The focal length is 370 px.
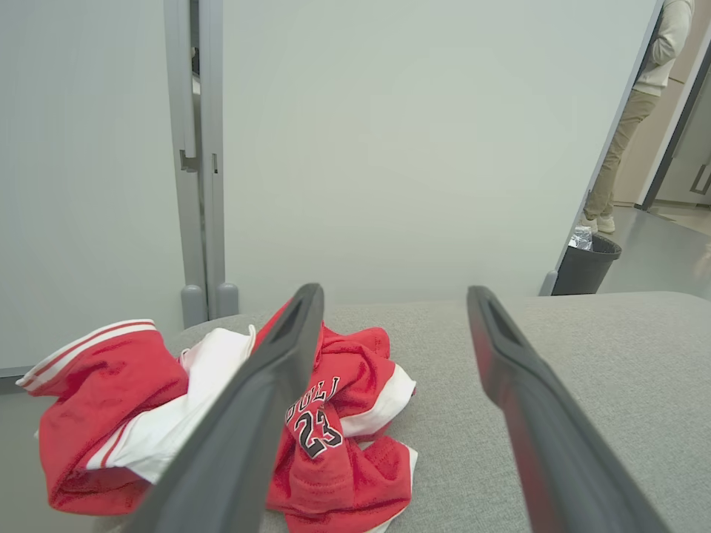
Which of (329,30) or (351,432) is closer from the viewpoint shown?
(351,432)

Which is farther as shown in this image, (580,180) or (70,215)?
(580,180)

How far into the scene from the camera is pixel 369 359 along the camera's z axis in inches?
12.19

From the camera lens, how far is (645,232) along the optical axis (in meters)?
2.53

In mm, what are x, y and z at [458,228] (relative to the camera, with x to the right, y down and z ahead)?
(263, -97, 908)

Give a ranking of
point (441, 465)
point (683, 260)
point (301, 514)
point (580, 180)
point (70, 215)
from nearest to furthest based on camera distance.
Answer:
point (301, 514), point (441, 465), point (70, 215), point (580, 180), point (683, 260)

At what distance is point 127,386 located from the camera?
0.832 ft

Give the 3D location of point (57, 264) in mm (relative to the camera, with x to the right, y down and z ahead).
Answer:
(-528, -3, 662)

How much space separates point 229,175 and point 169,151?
0.10m

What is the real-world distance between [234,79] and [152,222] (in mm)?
296

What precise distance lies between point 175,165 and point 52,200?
20.1 centimetres

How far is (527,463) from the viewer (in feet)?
0.22

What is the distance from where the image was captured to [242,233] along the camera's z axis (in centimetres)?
74.3

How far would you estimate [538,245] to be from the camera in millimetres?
1030

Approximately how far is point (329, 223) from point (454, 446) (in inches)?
21.95

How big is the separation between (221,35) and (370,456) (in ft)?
2.13

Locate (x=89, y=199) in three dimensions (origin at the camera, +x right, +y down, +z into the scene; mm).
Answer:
(-451, -114, 633)

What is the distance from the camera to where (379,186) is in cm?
79.0

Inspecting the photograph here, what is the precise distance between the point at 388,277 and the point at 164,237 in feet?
1.62

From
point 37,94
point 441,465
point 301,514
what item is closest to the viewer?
point 301,514

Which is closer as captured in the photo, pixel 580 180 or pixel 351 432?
pixel 351 432

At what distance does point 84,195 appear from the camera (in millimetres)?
628

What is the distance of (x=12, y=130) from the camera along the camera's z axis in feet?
1.83
